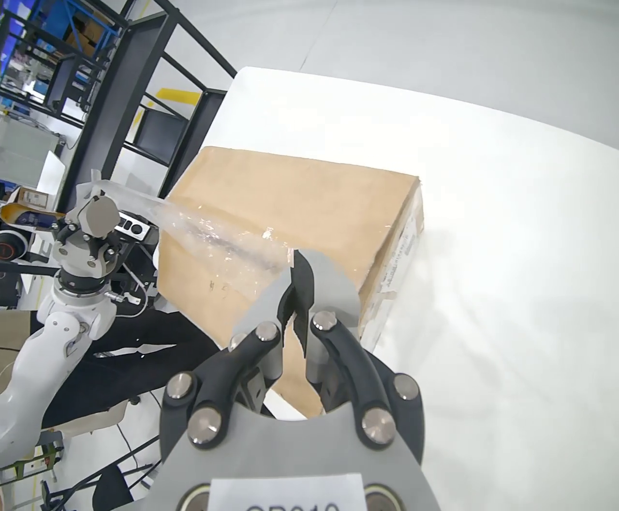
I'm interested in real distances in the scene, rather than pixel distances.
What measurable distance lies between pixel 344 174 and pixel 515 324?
27.2 cm

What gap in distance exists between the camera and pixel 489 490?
256 mm

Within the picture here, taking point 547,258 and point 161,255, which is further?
point 161,255

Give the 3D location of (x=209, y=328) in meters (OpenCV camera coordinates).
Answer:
(-0.115, 0.089, 0.290)

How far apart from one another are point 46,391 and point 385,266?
556mm

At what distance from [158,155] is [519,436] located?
2.108 metres

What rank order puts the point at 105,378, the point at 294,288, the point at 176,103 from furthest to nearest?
the point at 176,103 > the point at 105,378 > the point at 294,288

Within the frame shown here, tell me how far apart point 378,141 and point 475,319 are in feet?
0.958

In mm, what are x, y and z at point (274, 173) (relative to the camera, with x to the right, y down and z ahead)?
(-31, -90, 255)

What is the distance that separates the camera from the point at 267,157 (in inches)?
10.53

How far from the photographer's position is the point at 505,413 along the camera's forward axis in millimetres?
260

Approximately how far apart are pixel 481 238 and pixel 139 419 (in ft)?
7.774

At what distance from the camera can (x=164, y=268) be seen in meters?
0.352

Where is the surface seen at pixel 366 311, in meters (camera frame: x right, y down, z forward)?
(0.056, 0.049, 0.206)

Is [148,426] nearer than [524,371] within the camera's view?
No

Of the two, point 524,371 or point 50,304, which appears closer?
point 524,371

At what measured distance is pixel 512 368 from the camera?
26.2 cm

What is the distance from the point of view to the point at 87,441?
2066 millimetres

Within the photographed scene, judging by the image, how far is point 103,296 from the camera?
37.4 centimetres

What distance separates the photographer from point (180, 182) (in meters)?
0.332

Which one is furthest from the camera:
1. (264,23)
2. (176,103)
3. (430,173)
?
(176,103)

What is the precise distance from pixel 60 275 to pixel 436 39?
55.82 inches

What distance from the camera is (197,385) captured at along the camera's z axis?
0.069 metres
